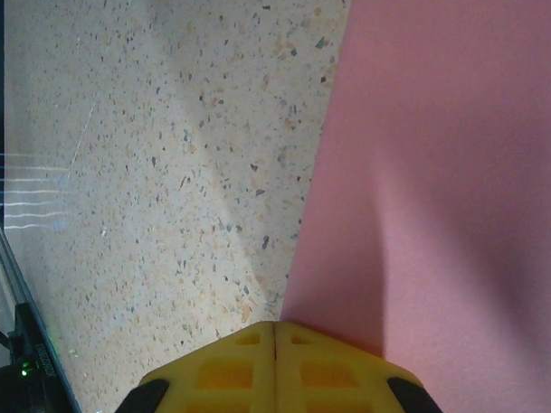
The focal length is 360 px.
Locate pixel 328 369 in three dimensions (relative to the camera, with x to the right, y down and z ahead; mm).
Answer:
(11, 33, 71)

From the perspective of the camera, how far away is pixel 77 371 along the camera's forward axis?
9.58 inches

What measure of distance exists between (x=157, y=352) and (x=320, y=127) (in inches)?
4.88

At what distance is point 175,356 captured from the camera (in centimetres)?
14.2

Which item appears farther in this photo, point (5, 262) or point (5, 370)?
point (5, 262)

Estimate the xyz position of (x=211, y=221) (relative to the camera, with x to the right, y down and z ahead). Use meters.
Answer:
(-0.022, 0.005, 0.120)

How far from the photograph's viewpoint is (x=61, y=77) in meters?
0.242

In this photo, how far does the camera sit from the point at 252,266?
0.106 meters

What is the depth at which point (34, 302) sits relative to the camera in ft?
1.105

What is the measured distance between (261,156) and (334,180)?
1.09 inches

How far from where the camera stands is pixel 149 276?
155 mm

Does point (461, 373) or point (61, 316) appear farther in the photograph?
point (61, 316)

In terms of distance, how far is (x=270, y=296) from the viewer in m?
0.101

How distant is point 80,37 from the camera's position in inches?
8.24

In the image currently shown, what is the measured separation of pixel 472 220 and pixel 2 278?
1.883 ft

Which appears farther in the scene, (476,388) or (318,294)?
(318,294)

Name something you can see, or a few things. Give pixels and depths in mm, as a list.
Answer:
- sheet (432, 169): 66 mm
